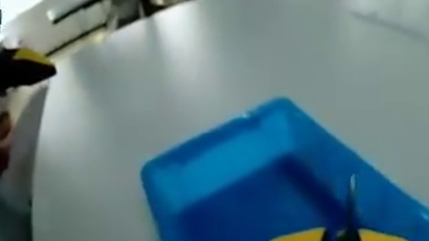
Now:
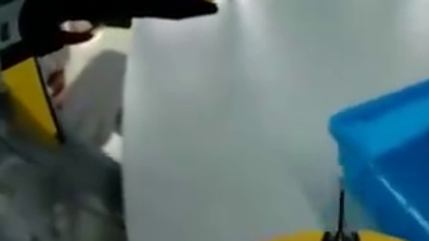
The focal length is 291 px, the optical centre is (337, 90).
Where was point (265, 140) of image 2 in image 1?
[130, 179]
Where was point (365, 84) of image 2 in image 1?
[229, 109]
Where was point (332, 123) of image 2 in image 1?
[143, 173]
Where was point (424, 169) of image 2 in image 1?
[261, 205]
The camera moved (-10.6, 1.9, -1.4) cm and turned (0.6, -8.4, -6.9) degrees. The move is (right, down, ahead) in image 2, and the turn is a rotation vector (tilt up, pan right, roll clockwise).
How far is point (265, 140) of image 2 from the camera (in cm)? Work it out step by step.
Match in image 1: (130, 179)
Lens distortion: too large to triangulate
Depth by eye ≈ 25.4 cm
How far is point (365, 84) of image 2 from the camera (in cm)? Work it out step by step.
Match in image 1: (229, 109)
Lens distortion: too large to triangulate
Depth by eye ≈ 32.8 cm
